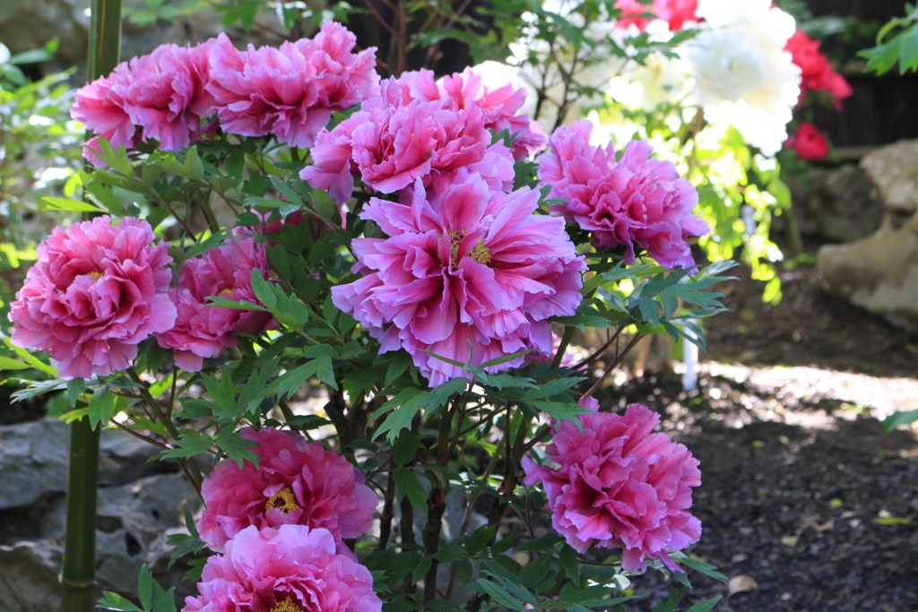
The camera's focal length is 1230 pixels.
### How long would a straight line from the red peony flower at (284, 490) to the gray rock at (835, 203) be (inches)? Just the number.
171.7

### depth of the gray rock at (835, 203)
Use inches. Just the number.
196.8

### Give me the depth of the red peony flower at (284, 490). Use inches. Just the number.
39.8

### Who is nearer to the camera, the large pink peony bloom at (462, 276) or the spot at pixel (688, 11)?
large pink peony bloom at (462, 276)

